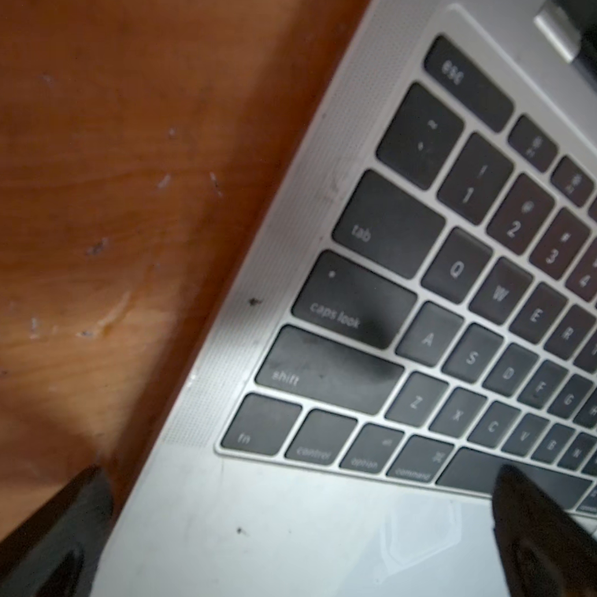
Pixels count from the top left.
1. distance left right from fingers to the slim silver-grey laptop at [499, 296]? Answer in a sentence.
The lateral shift required before the jaws line up with the slim silver-grey laptop at [499, 296] is 2.3 inches right.
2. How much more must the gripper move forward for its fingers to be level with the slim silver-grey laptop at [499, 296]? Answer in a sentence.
The along-axis distance from the fingertips to the slim silver-grey laptop at [499, 296] works out to 1.3 inches.
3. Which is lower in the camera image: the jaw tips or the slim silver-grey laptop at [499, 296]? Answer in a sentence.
The jaw tips are lower in the camera image.
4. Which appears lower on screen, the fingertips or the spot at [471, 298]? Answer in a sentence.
The fingertips are lower in the camera image.
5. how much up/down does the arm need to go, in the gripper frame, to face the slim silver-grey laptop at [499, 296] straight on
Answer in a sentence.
On the wrist cam picture, the slim silver-grey laptop at [499, 296] is away from where the fingers aim, vertically, by 1.2 inches up.
